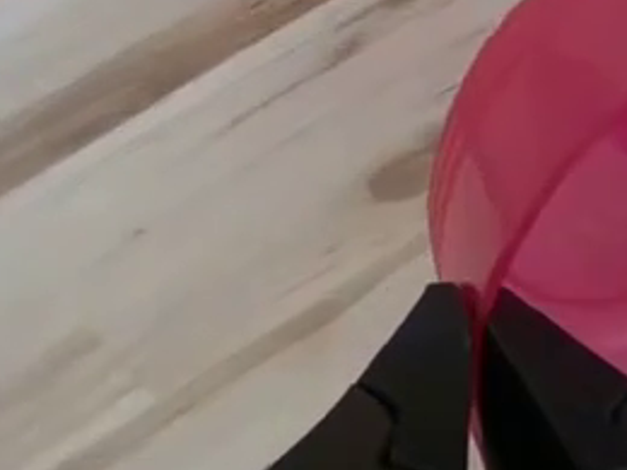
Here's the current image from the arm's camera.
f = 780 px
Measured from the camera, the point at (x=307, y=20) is 8.5 in away.
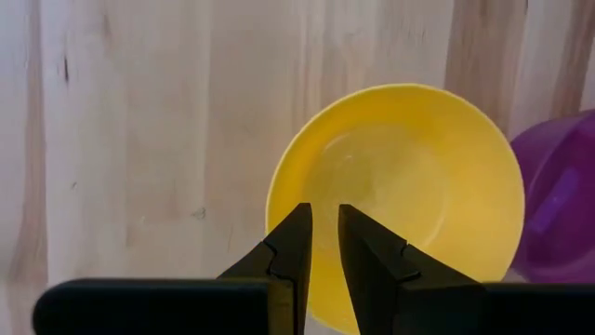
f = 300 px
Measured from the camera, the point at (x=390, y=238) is 3.0 in away.
